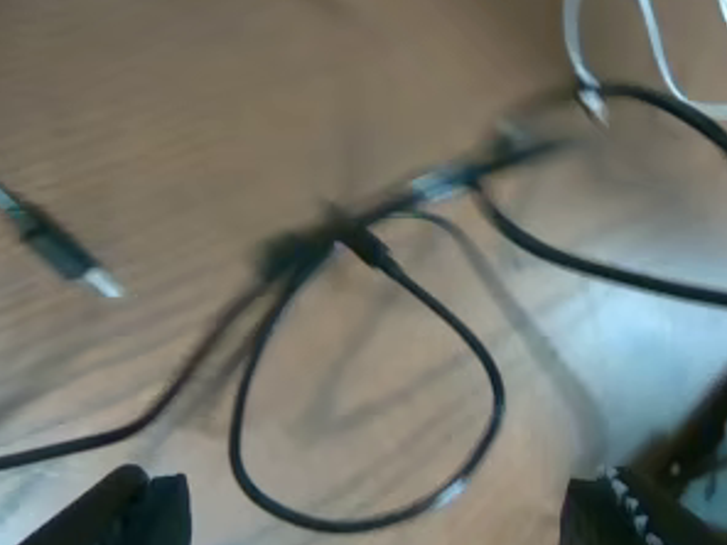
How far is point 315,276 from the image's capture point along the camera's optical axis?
1.100ft

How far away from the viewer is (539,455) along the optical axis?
16.78 inches

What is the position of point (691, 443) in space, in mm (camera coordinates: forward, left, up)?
(524, -215, -111)

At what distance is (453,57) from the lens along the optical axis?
392mm

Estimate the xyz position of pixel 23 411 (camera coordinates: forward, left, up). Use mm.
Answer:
(260, 109, -44)

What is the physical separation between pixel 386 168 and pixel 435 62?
6.4cm

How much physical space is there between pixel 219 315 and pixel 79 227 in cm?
6.2

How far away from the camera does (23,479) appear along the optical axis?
0.853 ft

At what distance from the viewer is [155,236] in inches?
11.42

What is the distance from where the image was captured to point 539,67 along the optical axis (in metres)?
0.435

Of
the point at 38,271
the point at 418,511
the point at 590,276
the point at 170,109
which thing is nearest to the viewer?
the point at 38,271

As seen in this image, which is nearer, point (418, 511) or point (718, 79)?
point (418, 511)

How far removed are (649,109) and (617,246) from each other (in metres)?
0.100

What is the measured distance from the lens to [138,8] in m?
0.287

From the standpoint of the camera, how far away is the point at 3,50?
0.843 feet

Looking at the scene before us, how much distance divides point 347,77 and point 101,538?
0.293 metres

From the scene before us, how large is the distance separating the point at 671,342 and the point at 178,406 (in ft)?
1.133

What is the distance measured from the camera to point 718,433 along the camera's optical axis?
52.7 cm

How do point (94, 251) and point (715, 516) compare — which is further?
point (715, 516)

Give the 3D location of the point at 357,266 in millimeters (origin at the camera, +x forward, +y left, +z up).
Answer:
(350, 3, 3)

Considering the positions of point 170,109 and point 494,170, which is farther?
point 494,170

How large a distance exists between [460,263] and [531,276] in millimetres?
55

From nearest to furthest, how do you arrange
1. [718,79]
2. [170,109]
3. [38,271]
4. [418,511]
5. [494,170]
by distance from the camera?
[38,271] < [170,109] < [418,511] < [494,170] < [718,79]
